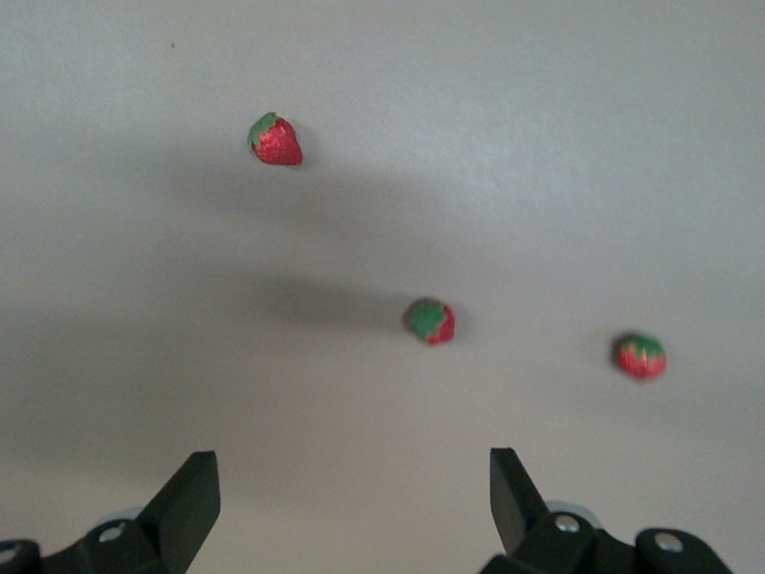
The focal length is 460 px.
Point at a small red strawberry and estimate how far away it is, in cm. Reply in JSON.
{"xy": [271, 138], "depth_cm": 29.1}
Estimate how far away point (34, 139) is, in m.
0.319
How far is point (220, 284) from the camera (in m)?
0.344
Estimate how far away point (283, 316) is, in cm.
34.9
